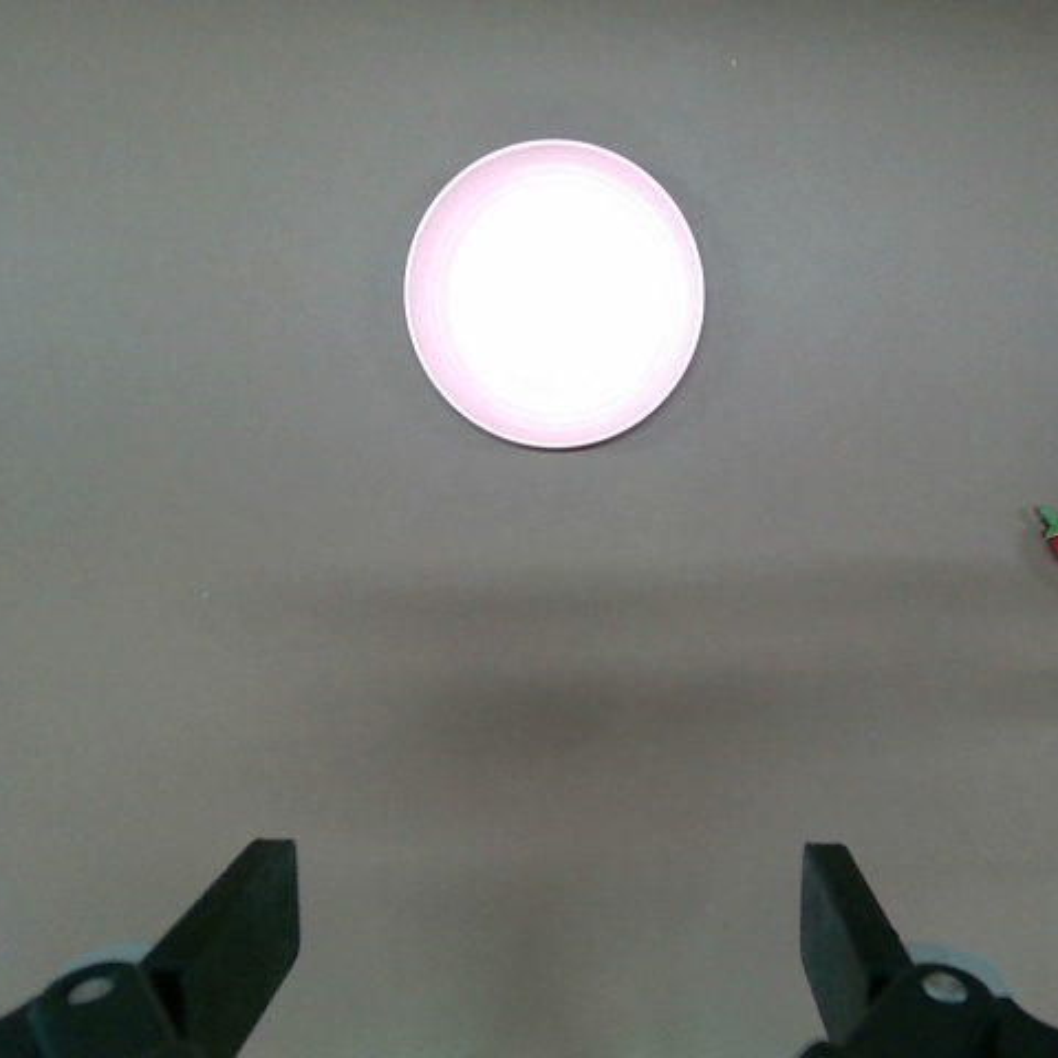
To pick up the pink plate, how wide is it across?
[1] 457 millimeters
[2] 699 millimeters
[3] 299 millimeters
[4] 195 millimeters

[4] 195 millimeters

